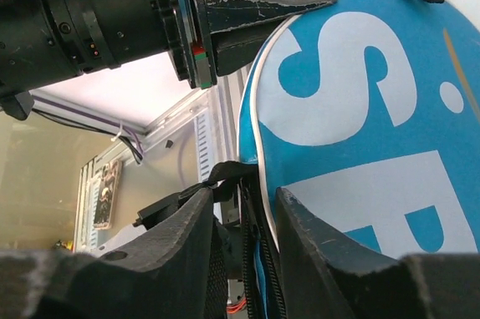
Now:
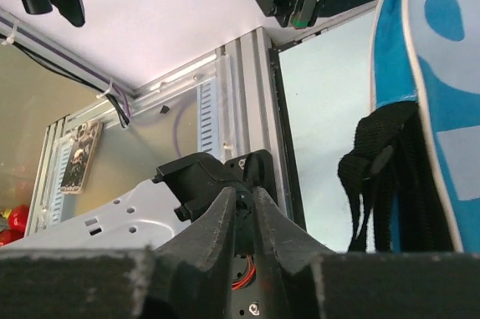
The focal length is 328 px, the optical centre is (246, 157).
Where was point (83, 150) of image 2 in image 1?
[108, 189]
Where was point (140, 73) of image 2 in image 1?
[146, 113]
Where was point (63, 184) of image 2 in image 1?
[95, 222]
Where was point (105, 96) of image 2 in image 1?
[119, 138]
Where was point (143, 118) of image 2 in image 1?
[154, 153]
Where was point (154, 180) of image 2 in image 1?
[134, 224]
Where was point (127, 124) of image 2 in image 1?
[141, 160]
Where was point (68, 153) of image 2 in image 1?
[98, 192]
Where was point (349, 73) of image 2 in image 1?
hidden
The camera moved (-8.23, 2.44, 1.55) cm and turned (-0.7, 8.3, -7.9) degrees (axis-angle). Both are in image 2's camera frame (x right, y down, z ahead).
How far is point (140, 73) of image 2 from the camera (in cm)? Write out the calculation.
Same point in image 1: (146, 113)
Lens distortion: small
Corrected for the turn = (146, 113) rotated by (0.7, -8.3, 7.9) degrees = (99, 89)
Shift in x = 99 - 140 = -41 px
Pixels from centre = 99 - 246 = -147 px
Depth = (focal length * move right - pixels from centre * move ahead) / shift = (328 * (-8.23) - (-147) * 1.55) / (-41) = (-2699.44 - (-227.85)) / (-41) = -2471.59 / (-41) = 60.3 cm
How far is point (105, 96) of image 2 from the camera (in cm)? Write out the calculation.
Same point in image 1: (119, 138)
Lens distortion: small
Corrected for the turn = (119, 138) rotated by (0.7, -8.3, 7.9) degrees = (65, 111)
Shift in x = 65 - 105 = -40 px
Pixels from centre = 65 - 246 = -181 px
Depth = (focal length * move right - pixels from centre * move ahead) / shift = (328 * (-8.23) - (-181) * 1.55) / (-40) = (-2699.44 - (-280.55)) / (-40) = -2418.89 / (-40) = 60.5 cm
